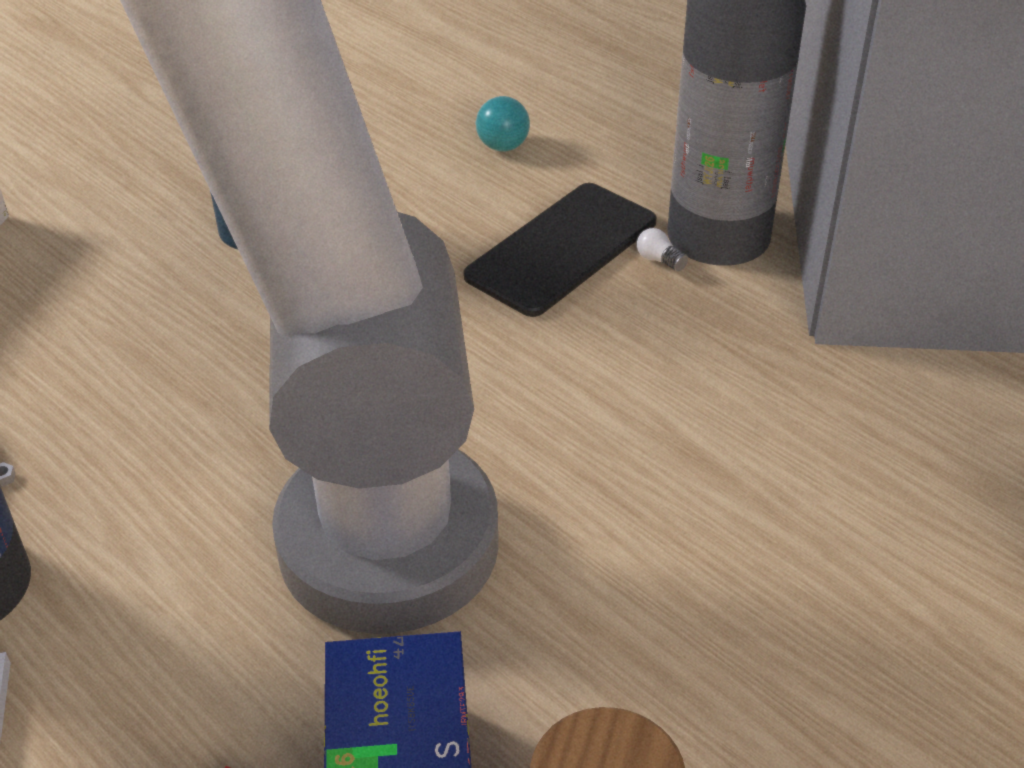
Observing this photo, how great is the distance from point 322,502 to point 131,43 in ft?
2.12

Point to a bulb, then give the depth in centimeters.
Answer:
(660, 249), 97.7 centimeters

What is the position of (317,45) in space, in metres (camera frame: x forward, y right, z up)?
(0.557, -0.078, 0.136)

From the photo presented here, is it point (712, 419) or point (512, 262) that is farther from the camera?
point (512, 262)

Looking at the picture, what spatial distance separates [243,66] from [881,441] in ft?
1.62

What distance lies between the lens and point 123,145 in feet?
3.63

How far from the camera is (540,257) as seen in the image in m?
0.98

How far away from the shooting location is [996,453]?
85.5 cm

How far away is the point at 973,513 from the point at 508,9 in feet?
2.19

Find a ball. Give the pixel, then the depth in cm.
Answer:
[502,123], 106.5 cm

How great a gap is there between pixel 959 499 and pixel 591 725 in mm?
368

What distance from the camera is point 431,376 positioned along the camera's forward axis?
64.2 cm

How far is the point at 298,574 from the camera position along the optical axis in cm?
75.0

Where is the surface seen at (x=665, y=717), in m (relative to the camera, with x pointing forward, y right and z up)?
(0.721, 0.080, -0.174)

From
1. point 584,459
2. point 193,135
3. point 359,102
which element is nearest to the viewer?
point 193,135

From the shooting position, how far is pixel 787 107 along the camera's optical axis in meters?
0.92

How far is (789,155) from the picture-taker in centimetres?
107.4

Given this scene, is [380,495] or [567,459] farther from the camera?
[567,459]

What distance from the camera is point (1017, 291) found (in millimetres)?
886
